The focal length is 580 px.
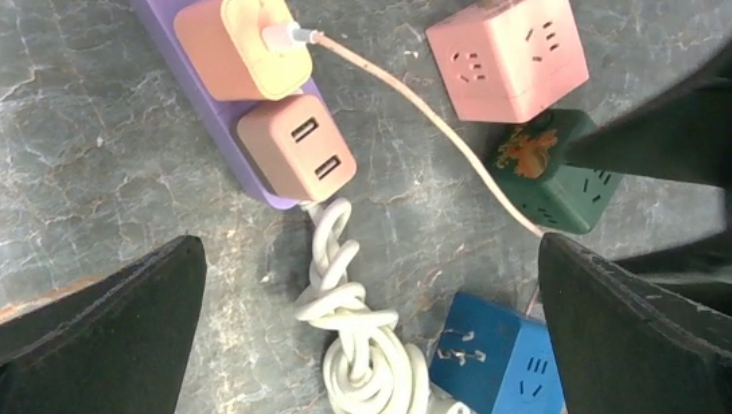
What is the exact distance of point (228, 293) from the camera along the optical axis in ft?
0.99

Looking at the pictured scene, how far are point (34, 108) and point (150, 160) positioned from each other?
0.05m

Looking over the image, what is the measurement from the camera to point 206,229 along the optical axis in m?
0.29

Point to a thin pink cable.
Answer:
(446, 128)

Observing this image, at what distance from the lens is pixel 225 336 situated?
0.30 metres

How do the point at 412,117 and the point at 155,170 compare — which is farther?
the point at 412,117

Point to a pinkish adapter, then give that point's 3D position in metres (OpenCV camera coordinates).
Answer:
(296, 148), at (-0.027, -0.023, 0.224)

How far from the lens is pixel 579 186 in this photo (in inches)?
13.25

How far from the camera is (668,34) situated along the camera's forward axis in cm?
44.8

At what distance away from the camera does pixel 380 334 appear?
313mm

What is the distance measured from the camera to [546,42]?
0.995 feet

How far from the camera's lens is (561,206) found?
34.0 cm

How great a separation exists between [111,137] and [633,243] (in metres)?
0.39

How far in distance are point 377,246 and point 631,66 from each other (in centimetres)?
25.0

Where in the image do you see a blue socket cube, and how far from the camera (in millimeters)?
(498, 355), 335 millimeters

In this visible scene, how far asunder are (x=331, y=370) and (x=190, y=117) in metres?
0.15

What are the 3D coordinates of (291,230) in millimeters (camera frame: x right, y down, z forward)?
(-40, 12, 313)

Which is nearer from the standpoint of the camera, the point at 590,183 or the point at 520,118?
the point at 520,118

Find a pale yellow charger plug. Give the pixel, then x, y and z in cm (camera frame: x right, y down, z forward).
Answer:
(230, 51), at (-4.9, -5.6, 20.9)

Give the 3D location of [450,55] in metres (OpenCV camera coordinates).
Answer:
(0.047, -0.085, 0.322)

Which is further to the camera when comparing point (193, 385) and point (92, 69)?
point (193, 385)
